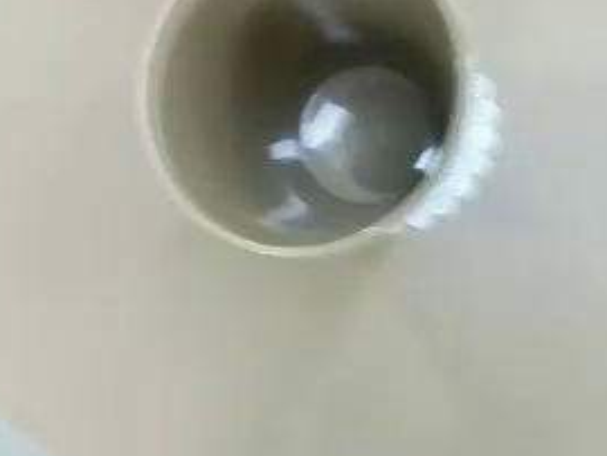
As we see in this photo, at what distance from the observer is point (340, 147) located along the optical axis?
0.359m

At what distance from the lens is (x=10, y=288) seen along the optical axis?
389 mm

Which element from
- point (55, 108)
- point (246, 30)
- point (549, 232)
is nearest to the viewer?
point (246, 30)

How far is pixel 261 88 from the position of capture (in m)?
0.308

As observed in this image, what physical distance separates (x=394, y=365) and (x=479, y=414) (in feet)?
0.147

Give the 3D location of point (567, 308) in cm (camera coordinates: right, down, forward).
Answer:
(11.6, 3.6, 34.5)

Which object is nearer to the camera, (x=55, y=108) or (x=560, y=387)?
(x=560, y=387)

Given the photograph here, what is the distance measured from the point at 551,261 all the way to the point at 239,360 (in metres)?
0.148

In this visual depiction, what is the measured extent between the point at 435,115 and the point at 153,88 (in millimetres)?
169

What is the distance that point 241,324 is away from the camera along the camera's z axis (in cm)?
37.0

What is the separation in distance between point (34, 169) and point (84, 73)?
5.2cm

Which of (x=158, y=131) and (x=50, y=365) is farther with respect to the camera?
(x=50, y=365)

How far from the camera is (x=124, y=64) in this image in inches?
14.79

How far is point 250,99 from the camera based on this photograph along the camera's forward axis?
30.5 centimetres

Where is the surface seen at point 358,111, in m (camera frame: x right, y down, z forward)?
(0.024, -0.052, 0.357)

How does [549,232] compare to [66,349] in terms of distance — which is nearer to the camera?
[549,232]

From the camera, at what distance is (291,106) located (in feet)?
1.153

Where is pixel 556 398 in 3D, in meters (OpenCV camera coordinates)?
(0.112, 0.077, 0.347)

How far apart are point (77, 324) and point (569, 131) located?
0.807 feet

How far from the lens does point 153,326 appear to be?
1.237ft

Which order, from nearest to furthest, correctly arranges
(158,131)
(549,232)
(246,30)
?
(158,131) → (246,30) → (549,232)

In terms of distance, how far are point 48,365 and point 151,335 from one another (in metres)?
0.058

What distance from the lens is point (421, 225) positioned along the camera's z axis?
0.351m
